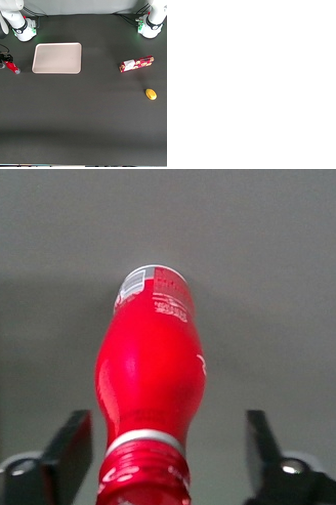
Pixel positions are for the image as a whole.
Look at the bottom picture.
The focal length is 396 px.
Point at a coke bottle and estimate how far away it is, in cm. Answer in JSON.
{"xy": [150, 383], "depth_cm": 15.2}
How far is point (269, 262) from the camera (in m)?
0.281
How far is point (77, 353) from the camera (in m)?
0.290
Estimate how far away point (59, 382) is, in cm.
29.5
